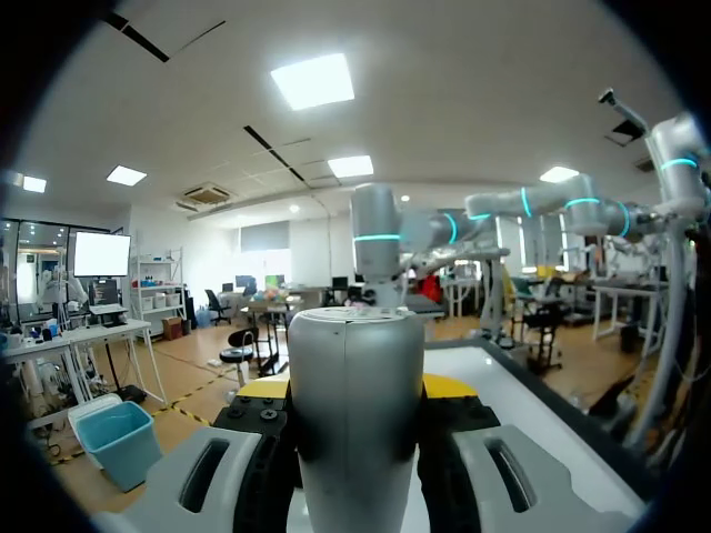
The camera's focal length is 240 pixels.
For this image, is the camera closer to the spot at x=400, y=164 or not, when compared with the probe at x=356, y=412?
no

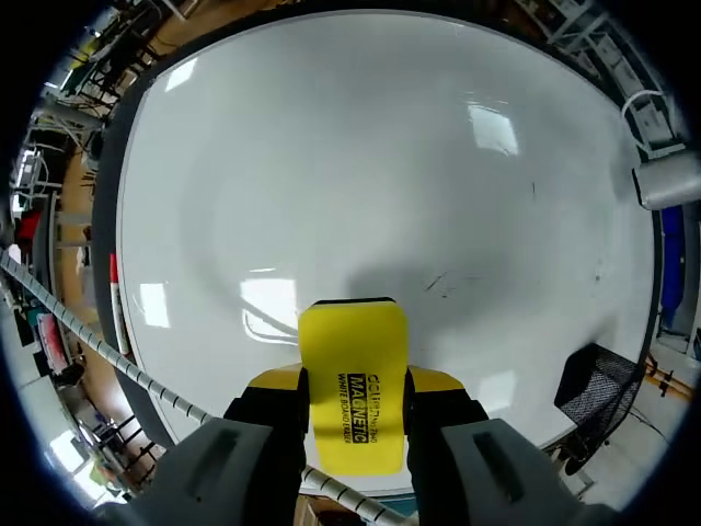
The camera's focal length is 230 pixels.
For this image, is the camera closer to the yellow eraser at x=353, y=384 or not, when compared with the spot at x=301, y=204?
yes

